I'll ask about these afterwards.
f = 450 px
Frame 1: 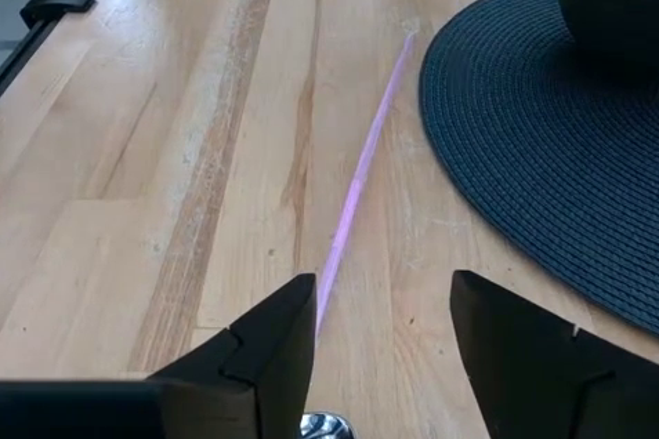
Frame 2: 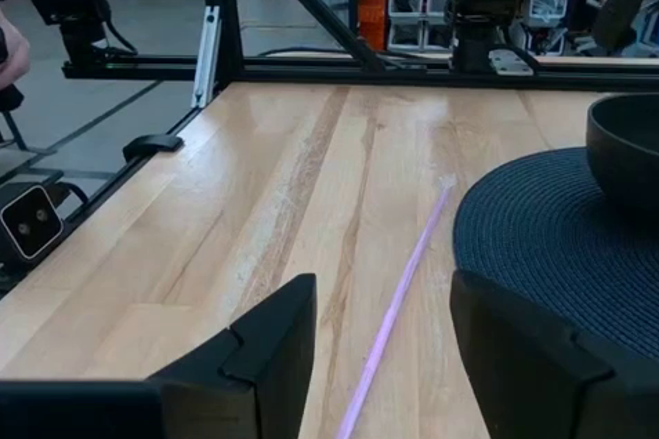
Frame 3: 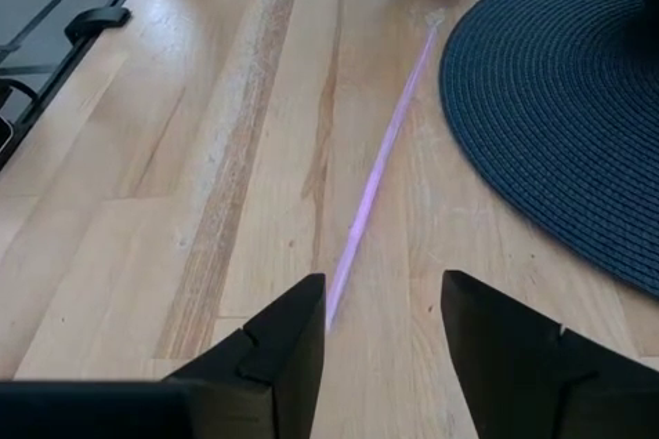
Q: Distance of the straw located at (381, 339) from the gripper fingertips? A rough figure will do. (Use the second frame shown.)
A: Roughly 17 cm
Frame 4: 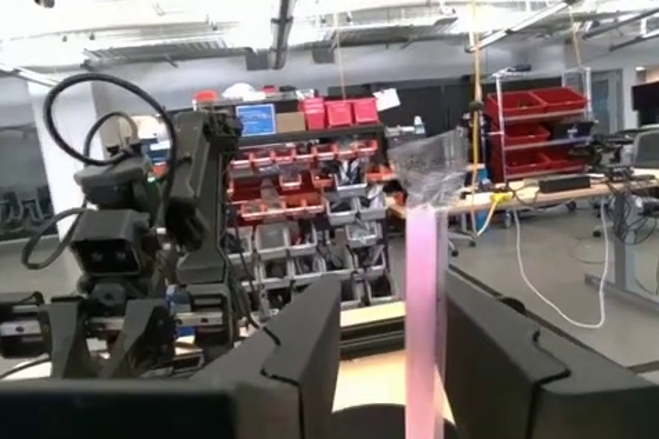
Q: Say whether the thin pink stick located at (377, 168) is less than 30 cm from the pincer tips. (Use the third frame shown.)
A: Yes
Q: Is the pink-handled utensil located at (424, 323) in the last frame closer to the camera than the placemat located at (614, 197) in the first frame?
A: Yes
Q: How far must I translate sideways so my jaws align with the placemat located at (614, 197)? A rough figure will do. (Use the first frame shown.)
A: Right: 15 cm
